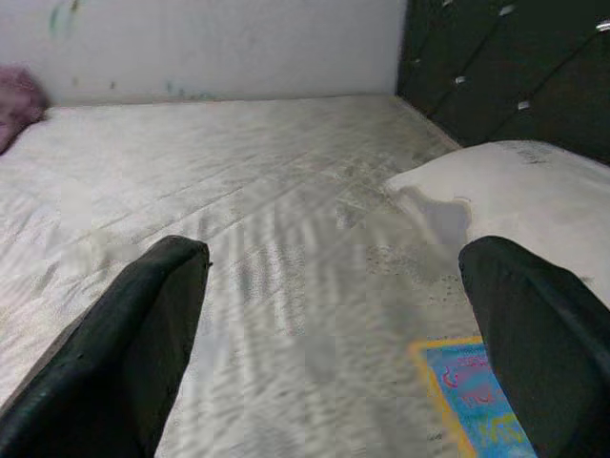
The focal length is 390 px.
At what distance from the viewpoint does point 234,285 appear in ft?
2.04

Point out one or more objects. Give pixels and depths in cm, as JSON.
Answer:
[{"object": "book", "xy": [473, 390], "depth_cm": 48.2}]

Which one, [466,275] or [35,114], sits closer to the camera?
[466,275]

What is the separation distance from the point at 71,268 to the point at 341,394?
493 millimetres

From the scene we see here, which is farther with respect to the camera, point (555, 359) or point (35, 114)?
point (35, 114)

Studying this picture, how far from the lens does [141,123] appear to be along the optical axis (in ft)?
3.90

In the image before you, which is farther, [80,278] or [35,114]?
[35,114]

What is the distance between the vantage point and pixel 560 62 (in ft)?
2.45

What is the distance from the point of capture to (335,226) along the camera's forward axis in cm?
76.3

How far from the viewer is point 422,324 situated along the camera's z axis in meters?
0.57

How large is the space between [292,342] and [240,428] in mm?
132

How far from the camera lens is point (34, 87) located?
1.24 meters

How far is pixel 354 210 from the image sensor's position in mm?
812

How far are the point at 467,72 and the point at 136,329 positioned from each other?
1136 millimetres

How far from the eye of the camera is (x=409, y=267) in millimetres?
671

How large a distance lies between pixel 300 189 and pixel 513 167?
427 mm

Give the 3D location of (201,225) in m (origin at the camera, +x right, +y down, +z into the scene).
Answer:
(-0.203, 0.000, 0.756)

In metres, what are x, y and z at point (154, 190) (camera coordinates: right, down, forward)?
(-0.336, -0.079, 0.863)
